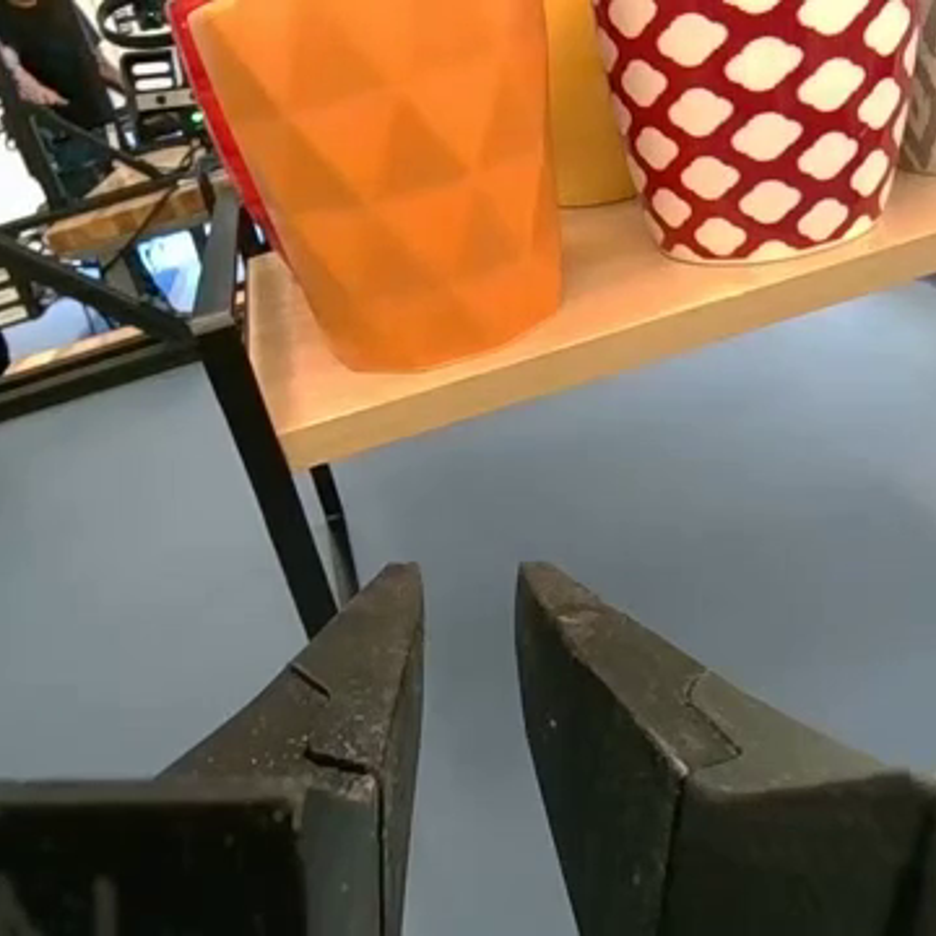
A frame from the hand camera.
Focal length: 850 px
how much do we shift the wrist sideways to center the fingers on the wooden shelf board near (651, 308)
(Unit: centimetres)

Right 5.2 cm.

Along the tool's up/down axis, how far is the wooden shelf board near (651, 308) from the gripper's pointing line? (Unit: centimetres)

Up 1.8 cm.

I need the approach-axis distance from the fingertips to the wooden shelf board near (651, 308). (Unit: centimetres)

12.8 cm.

